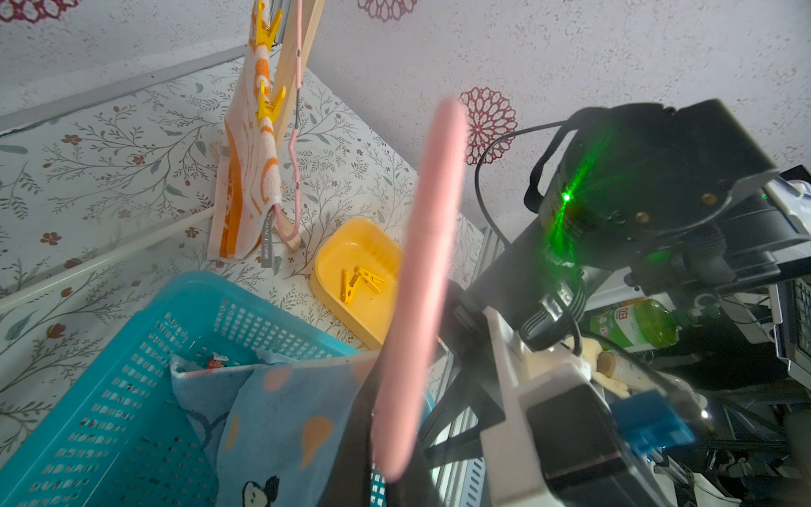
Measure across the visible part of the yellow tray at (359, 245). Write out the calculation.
Actual size ≈ 17.0 cm
Edges: (334, 313), (399, 247)
Size in pixels = √((399 − 334)² + (313 − 247)²) = 93 px
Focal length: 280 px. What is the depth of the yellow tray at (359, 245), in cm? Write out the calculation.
Distance = focal length × actual size / size in pixels = 280 × 17.0 / 93 = 51.2 cm
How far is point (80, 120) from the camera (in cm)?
41.1
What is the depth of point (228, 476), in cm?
30.1
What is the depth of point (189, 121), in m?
0.494
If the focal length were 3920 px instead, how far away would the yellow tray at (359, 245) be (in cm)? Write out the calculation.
Distance = focal length × actual size / size in pixels = 3920 × 17.0 / 93 = 716.6 cm
